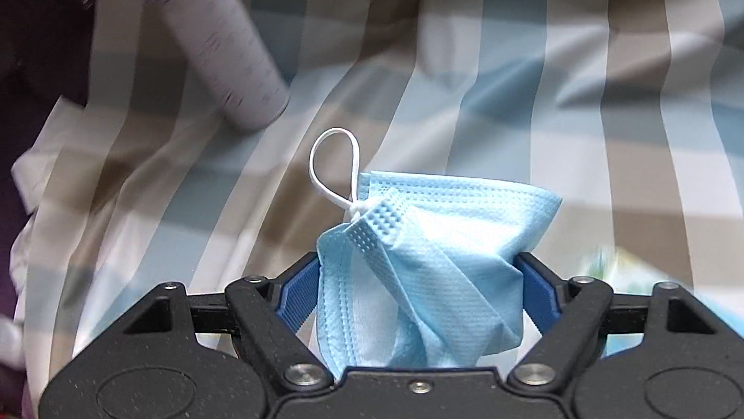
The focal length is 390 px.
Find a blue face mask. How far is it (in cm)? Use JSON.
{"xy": [422, 286], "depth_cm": 11.3}
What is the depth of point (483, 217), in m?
0.129
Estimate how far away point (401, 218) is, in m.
0.115
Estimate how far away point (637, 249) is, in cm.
23.3
